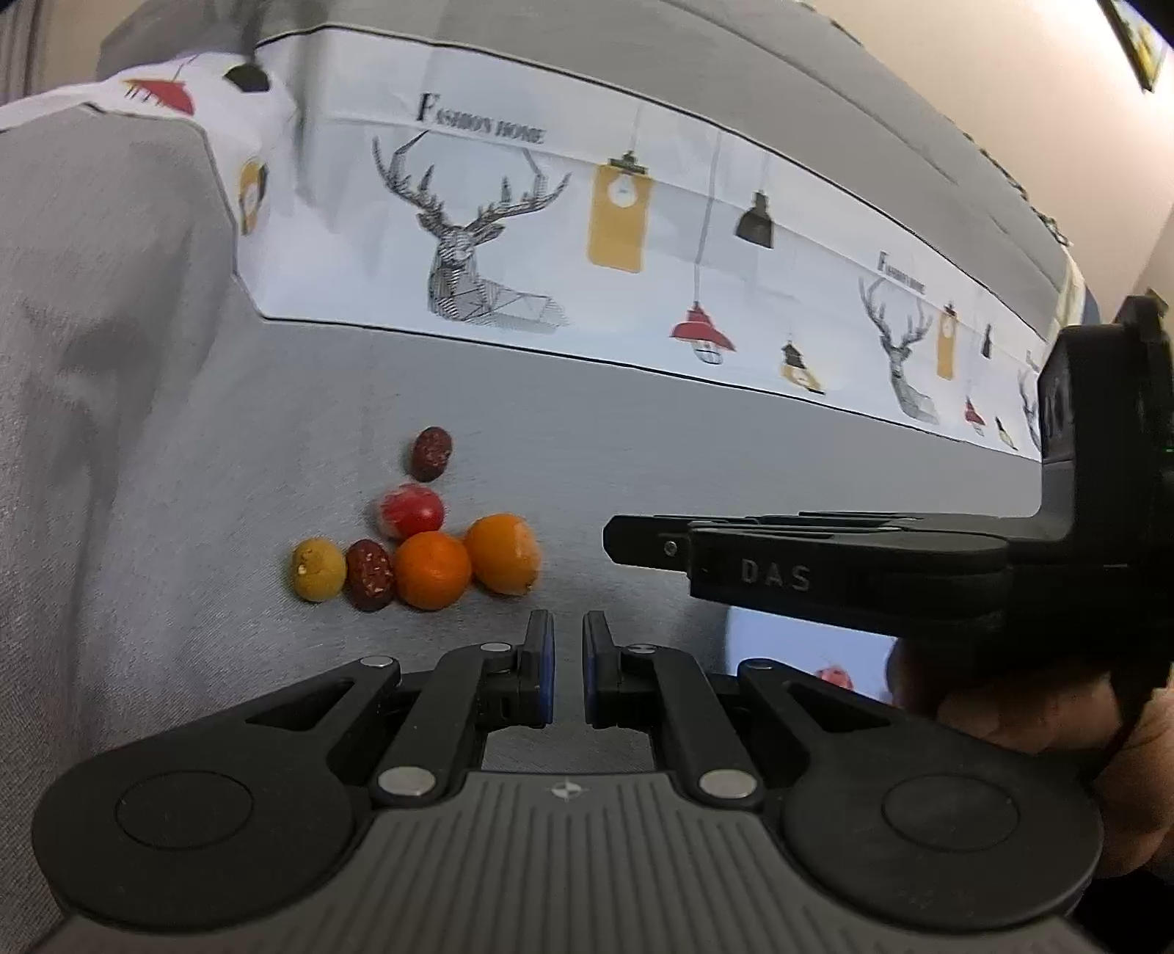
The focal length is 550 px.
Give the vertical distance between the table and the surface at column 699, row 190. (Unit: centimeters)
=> 14 centimetres.
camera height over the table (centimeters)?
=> 23 centimetres.
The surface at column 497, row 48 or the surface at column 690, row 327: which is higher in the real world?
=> The surface at column 497, row 48.
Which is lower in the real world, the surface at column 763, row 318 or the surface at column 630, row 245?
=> The surface at column 763, row 318.
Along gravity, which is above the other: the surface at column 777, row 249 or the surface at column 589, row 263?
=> The surface at column 777, row 249.
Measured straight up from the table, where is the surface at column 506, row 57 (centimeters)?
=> 21 centimetres.
